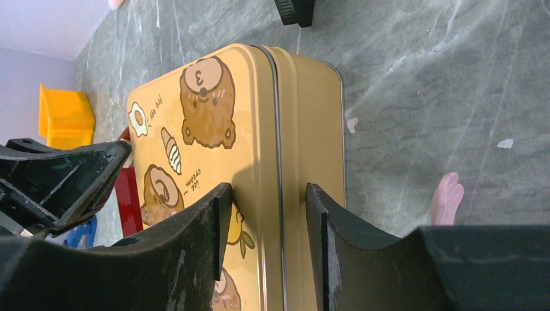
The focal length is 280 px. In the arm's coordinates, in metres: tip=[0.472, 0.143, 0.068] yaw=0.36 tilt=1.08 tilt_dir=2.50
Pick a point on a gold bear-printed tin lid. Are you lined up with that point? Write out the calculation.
Gold bear-printed tin lid: pixel (201, 111)
Where the gripper would land if lowered vertically: (269, 189)
Offset right in the picture ~ -0.040 m
Offset up in the picture ~ 0.043 m
Picture right, in the arm's axes = (cos(yaw), sin(yaw)) = (cos(0.36), sin(0.36)) = (0.936, 0.352)
Picture up, in the arm's axes = (-sin(yaw), cos(yaw)) = (-0.352, 0.936)
Move = offset right * picture right + offset up * picture up = -0.040 * (0.936, 0.352) + 0.043 * (-0.352, 0.936) = (-0.053, 0.026) m
New position = tip + move = (0.472, 0.143) + (-0.053, 0.026) = (0.419, 0.169) m
Distance to move = sqrt((-0.053)**2 + 0.026**2) = 0.059 m
Lined up (within 0.02 m)? 0.059 >= 0.02, so no
